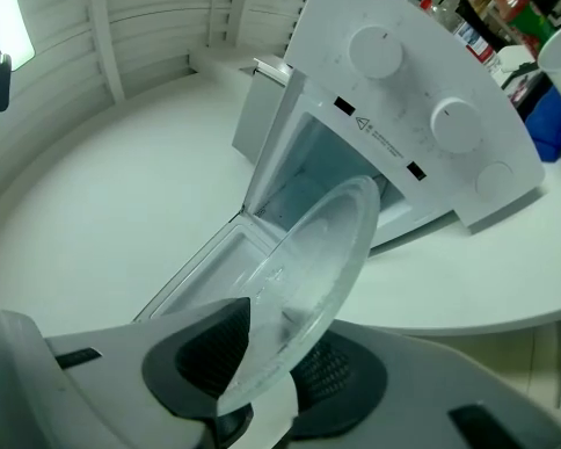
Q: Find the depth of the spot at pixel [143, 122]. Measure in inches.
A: 42.6 in.
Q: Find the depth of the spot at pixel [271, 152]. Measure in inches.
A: 10.4 in.
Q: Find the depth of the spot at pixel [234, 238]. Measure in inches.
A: 15.9 in.
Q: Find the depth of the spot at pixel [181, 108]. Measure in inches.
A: 48.3 in.
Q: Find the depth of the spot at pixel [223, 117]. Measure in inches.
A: 50.9 in.
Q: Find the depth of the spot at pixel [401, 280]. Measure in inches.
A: 8.1 in.
